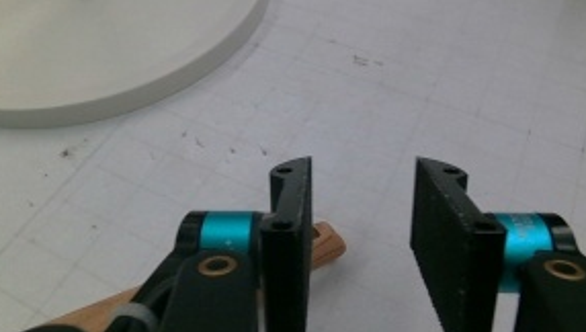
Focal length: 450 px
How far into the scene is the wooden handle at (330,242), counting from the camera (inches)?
6.1in.
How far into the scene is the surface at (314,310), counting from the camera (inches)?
6.1in.
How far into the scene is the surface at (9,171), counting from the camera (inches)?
7.9in.
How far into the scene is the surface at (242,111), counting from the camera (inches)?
8.4in.
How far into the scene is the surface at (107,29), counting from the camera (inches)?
9.3in.
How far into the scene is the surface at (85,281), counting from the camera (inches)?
6.6in.
